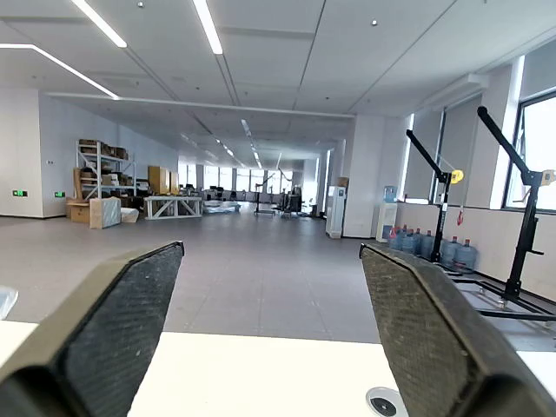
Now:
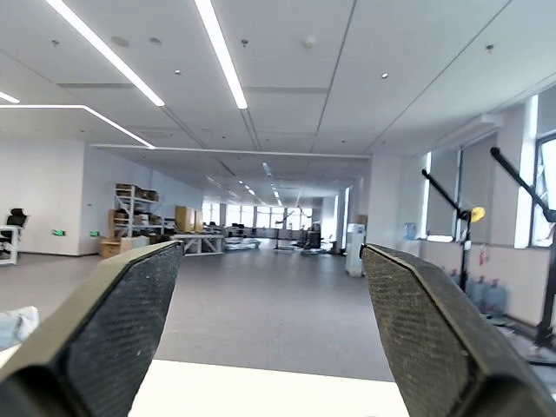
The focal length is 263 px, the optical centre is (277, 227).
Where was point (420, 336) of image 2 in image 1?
on the gripper
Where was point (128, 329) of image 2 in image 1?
on the gripper
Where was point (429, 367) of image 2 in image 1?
on the gripper
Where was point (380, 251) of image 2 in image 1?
on the gripper
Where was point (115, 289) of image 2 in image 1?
on the gripper
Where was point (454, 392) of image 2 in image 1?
on the gripper
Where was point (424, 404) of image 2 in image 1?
on the gripper
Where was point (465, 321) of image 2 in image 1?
on the gripper
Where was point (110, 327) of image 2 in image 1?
on the gripper
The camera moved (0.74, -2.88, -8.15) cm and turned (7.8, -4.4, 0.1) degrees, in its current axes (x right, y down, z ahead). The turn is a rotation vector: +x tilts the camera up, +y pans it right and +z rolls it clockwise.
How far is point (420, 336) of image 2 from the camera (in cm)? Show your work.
Match in image 1: it moves with the camera, so can't triangulate
Estimated depth ≈ 6.4 cm
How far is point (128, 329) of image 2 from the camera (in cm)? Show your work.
Match in image 1: it moves with the camera, so can't triangulate
Estimated depth ≈ 6.5 cm
